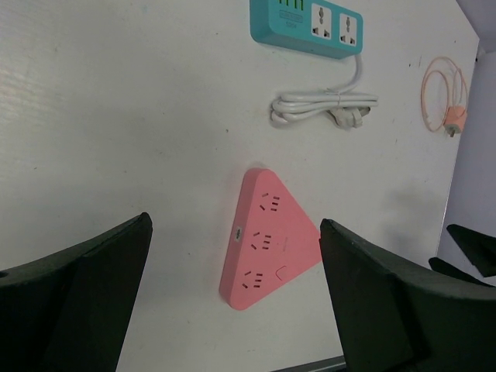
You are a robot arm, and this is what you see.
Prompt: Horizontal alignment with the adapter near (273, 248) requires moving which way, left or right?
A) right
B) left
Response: A

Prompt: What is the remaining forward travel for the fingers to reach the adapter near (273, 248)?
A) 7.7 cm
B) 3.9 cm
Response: A

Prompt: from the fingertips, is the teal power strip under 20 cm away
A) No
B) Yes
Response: A

